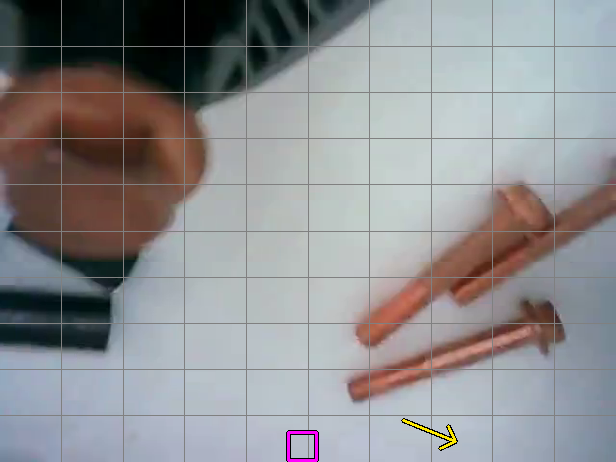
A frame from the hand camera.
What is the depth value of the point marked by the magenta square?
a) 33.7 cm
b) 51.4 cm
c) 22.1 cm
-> c
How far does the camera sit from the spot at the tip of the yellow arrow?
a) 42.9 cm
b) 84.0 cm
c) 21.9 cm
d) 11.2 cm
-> c
